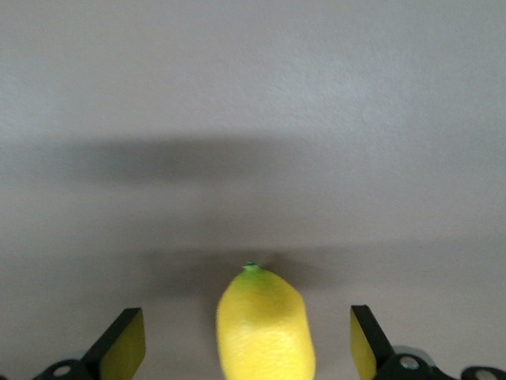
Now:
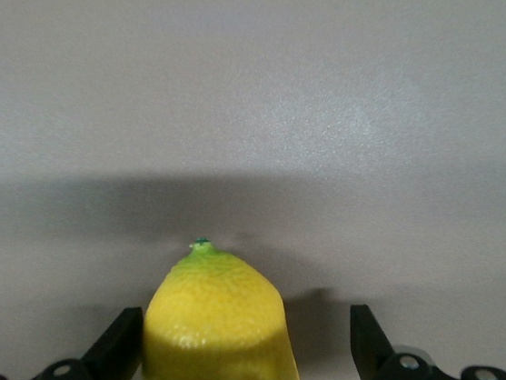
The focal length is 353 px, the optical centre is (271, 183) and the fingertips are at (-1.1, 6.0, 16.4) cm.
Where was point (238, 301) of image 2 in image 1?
[278, 305]
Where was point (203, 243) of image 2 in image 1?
[253, 265]
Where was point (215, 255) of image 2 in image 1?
[261, 273]
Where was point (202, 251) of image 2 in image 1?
[252, 271]
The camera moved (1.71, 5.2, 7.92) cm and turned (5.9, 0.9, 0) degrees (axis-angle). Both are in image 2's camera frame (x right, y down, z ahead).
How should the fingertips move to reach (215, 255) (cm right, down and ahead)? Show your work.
Match in image 1: (261, 273)
Lens distortion: small
Corrected for the turn = (261, 273) rotated by (-5.9, -0.9, 0) degrees = (255, 313)
Parallax in y = 313 − 255 = 58 px
Pixels from centre = 313 − 183 = 130 px
Depth = (focal length × move down − pixels from centre × move ahead) / parallax = (353 × 5.2 − 130 × 7.92) / 58 = (1835.6 − 1029.6) / 58 = 806 / 58 = 13.9 cm
Right of the camera = (x − centre x) × depth / focal length = (215 − 271) × 13.9 / 353 = -2.2 cm
Down from the camera = (y − centre y) × depth / focal length = (255 − 183) × 13.9 / 353 = 2.8 cm
Offset = (right, down, depth) − fingertips = (-2.2, 2.8, 13.9) − (-1.1, 6.0, 16.4) = (-1.1, -3.2, -2.5) cm
Between the fingers? no
